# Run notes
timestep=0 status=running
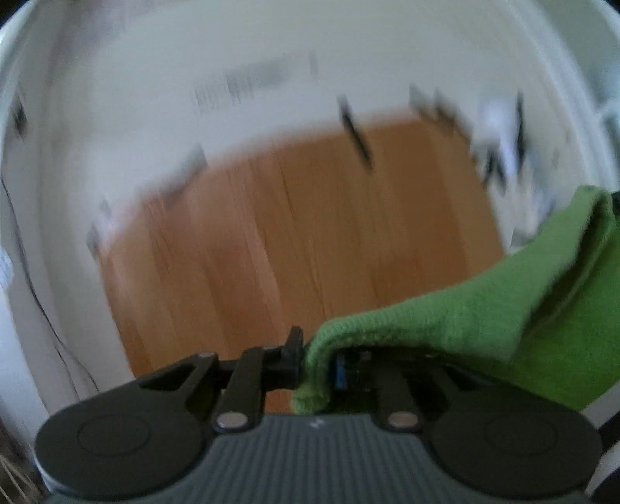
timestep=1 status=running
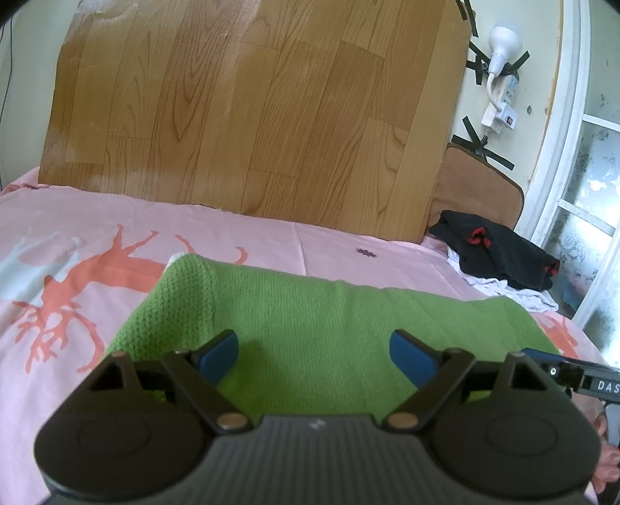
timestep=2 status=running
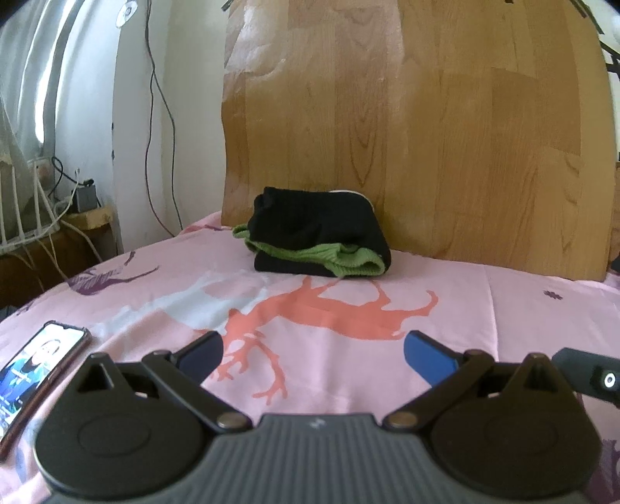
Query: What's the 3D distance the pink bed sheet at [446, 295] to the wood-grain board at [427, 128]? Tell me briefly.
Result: About 0.275 metres.
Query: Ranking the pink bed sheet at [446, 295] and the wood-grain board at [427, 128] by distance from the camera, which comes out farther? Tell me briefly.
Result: Probably the wood-grain board.
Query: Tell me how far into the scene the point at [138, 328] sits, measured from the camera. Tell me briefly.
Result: I'd estimate 0.231 metres.
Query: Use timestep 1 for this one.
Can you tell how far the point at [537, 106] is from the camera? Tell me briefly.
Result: 0.523 metres, roughly.
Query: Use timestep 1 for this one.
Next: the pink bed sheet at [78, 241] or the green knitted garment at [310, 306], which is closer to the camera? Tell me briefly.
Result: The nearer one is the green knitted garment.
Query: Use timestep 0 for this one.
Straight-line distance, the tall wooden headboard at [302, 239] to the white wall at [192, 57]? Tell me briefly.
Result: Estimated: 0.482 metres.
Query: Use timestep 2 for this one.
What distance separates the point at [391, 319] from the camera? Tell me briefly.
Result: Estimated at 0.272 metres.
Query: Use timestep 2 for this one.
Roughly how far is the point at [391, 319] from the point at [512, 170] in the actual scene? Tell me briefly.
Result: Approximately 0.339 metres.
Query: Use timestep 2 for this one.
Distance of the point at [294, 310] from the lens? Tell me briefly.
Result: I'd estimate 0.285 metres.
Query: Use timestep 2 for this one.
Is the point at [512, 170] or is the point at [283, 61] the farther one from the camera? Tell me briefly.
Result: The more distant is the point at [283, 61].
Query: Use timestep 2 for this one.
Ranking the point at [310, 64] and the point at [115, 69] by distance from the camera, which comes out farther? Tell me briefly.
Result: It would be the point at [115, 69].
